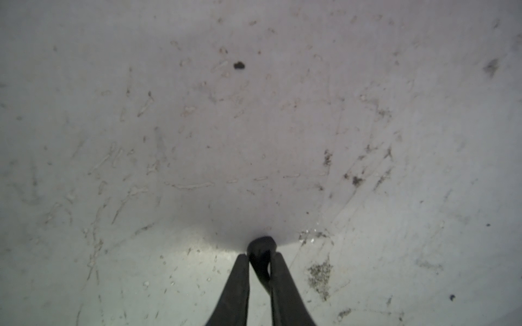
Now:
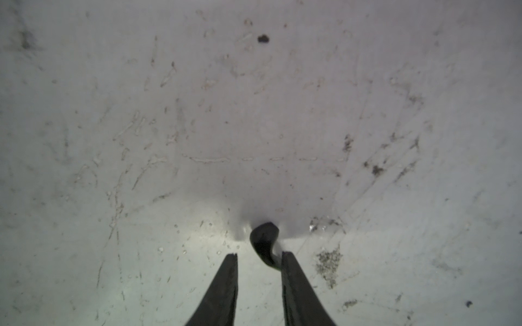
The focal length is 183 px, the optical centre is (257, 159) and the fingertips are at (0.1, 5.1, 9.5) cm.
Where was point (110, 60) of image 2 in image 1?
[82, 93]
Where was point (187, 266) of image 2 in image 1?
[176, 298]
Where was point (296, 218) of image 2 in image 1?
[284, 235]
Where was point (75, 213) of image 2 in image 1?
[46, 256]
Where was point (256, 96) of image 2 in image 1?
[236, 120]
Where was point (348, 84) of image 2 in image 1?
[322, 103]
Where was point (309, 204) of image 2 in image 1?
[296, 220]
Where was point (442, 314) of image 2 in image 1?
[430, 311]
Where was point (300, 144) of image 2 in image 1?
[282, 162]
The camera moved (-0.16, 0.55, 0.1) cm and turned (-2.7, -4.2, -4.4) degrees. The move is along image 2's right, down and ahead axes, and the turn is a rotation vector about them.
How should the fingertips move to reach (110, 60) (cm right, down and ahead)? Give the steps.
Match in image 1: (82, 93)
Lens distortion: small, but non-square pixels can throw off triangulation
Estimated depth ≈ 8.3 cm
Right of the camera ≈ -6.7 cm
Down from the camera ≈ -4.2 cm
From the fingertips = (right, down, depth) - fingertips = (-6.7, -4.2, 8.3) - (0.1, 5.1, 9.5) = (-6.8, -9.3, -1.2) cm
Between the fingers? no
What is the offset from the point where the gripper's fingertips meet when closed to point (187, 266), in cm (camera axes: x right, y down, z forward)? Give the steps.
Match in image 1: (176, 298)
Lens distortion: small
With the camera's turn undone = (176, 298) rotated by (2.7, 4.2, 4.4) degrees = (185, 275)
Disparity in y = 275 - 266 = 9 px, too small to triangulate
Estimated depth ≈ 11.3 cm
Right of the camera ≈ -4.4 cm
Down from the camera ≈ 6.2 cm
From the fingertips = (right, down, depth) - fingertips = (-4.4, 6.2, 11.3) - (0.1, 5.1, 9.5) = (-4.5, 1.1, 1.8) cm
Between the fingers? maybe
